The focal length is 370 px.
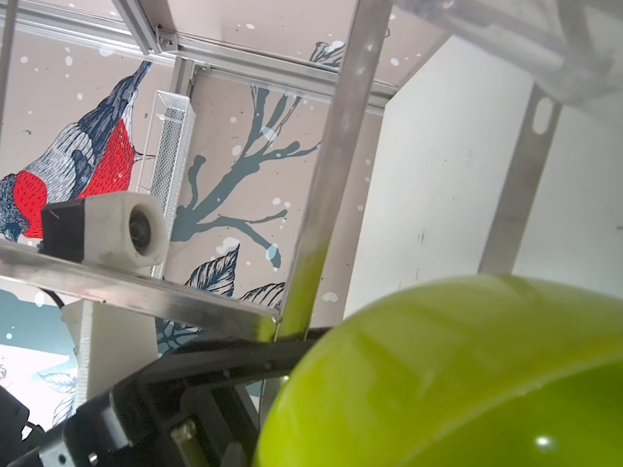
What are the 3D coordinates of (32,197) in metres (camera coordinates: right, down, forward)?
(-0.512, -0.063, 0.621)

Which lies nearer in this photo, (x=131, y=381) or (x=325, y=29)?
(x=131, y=381)

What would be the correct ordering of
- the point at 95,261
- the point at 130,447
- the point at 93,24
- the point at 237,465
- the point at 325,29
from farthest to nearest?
the point at 93,24 > the point at 325,29 > the point at 95,261 > the point at 130,447 > the point at 237,465

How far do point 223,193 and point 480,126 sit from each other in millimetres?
445

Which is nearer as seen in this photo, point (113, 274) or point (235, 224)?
point (113, 274)

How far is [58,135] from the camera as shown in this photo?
2.061ft

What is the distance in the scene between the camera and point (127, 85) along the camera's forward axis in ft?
2.121

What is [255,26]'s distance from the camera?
1.906 feet

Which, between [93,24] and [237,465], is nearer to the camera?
[237,465]

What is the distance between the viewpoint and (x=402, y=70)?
1.999ft

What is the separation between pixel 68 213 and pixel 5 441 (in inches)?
4.05

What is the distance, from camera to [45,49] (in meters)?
0.624

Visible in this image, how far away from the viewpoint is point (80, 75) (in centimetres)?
63.4

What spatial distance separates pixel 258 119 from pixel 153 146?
0.651ft

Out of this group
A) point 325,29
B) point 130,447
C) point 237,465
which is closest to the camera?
point 237,465

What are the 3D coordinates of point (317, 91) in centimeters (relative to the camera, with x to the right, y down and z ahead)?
(0.5, -23.4, 67.7)

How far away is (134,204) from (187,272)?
53.1cm

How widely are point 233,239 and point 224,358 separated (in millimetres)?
552

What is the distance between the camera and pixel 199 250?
0.665 m

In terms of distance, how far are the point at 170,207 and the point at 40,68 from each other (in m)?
0.349

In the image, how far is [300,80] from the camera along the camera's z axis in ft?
2.186

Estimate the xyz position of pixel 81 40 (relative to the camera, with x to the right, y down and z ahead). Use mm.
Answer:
(-412, -324, 626)

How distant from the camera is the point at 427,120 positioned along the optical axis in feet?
1.540
